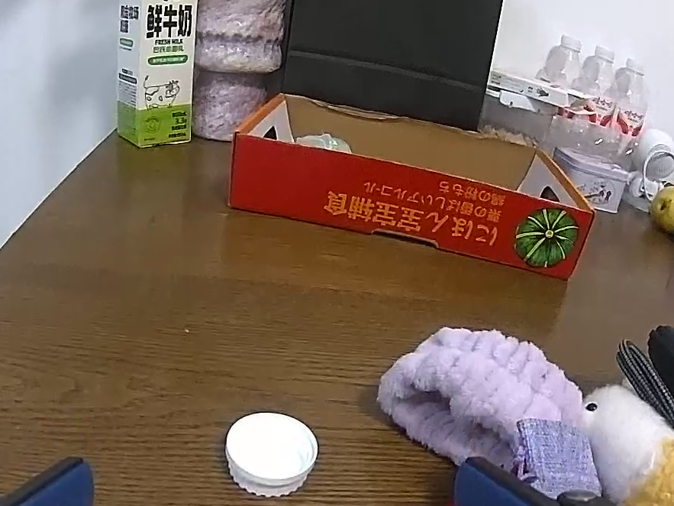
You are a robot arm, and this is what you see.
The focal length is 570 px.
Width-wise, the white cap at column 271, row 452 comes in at 4.1 cm.
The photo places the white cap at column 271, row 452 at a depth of 24.5 cm.
